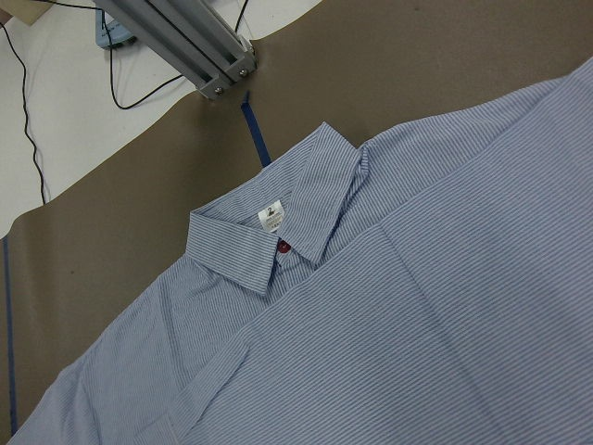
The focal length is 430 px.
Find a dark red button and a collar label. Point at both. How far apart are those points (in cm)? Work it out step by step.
Dark red button: at (283, 246), depth ≈ 37.8 cm
Collar label: at (271, 217), depth ≈ 39.5 cm
Offset across the image ≈ 2.8 cm
Depth offset = 39.5 − 37.8 = 1.7 cm
Total distance = √(offset across the image² + depth offset²) = √(2.8² + 1.7²) = 3.3 cm
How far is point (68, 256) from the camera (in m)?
0.52
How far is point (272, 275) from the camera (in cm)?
37.7
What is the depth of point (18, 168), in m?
0.82
